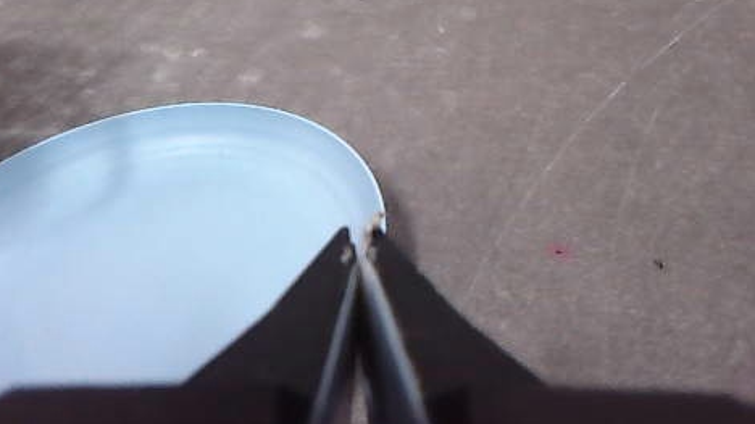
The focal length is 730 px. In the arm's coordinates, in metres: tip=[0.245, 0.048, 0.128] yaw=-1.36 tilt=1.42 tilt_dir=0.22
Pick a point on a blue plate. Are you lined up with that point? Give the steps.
Blue plate: at (105, 255)
Where the gripper would land if lowered straight down: below the picture
Gap right in the picture ≈ -0.117 m
Gap up in the picture ≈ 0.137 m
Picture right, in the arm's axes = (cos(yaw), sin(yaw)) = (cos(-1.36), sin(-1.36)) = (0.209, -0.978)
Picture up, in the arm's axes = (-sin(yaw), cos(yaw)) = (0.978, 0.209)
Move = gap right × picture right + gap up × picture up = -0.117 × (0.209, -0.978) + 0.137 × (0.978, 0.209) = (0.110, 0.143) m
New position = tip + move = (0.245, 0.048) + (0.110, 0.143) = (0.355, 0.191) m
Length of the move = √(0.110² + 0.143²) = 0.180 m
Lined up (within 0.02 m)? 0.180 ≥ 0.02, so no
